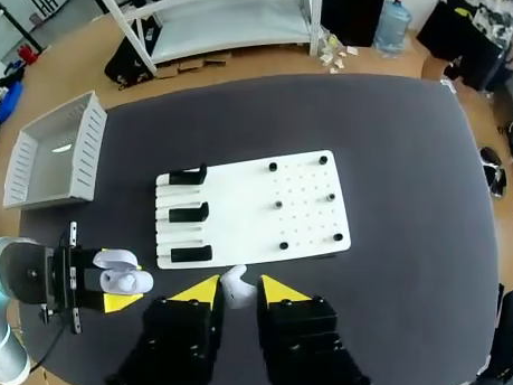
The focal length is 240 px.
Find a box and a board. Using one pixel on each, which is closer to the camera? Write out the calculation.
Box: pixel (55, 151), depth ≈ 47.0 cm
Board: pixel (284, 213), depth ≈ 34.6 cm
Comparison: 34.6 < 47.0
Answer: board
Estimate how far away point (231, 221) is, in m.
0.353
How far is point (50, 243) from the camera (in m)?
0.395
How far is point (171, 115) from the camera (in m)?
0.433
